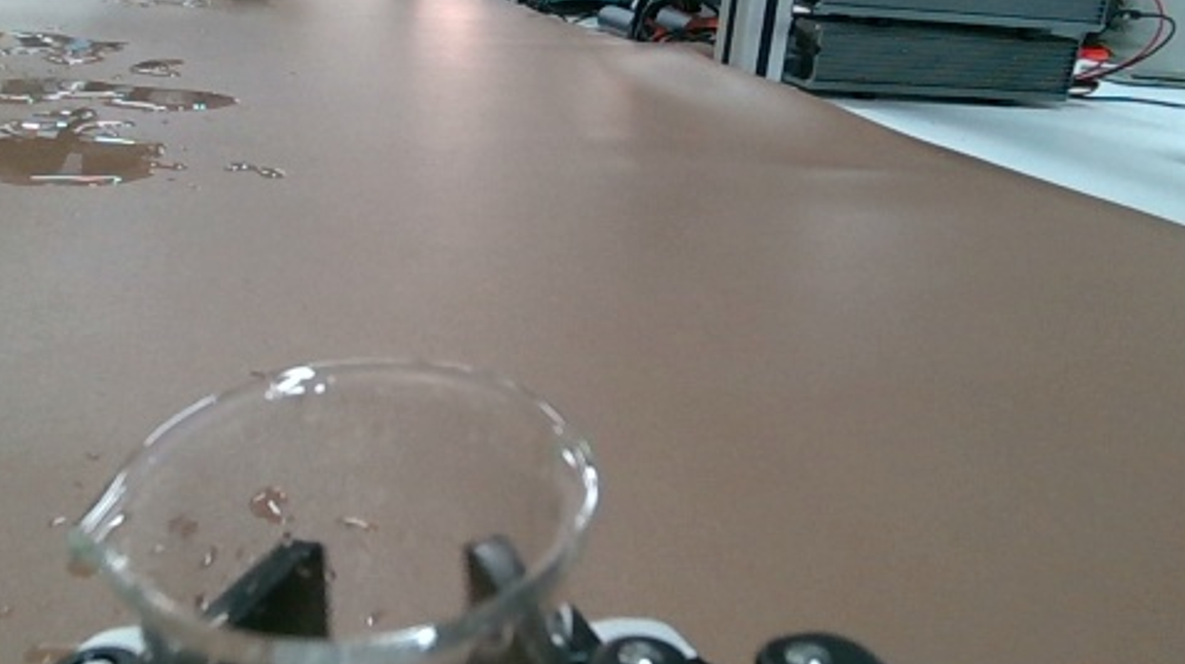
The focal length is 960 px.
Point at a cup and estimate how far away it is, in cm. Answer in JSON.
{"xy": [340, 543], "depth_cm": 16.1}
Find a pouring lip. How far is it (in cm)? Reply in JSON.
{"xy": [385, 650], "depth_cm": 10.9}
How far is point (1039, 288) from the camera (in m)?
0.35
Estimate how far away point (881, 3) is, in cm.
78.6
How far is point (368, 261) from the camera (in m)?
0.33
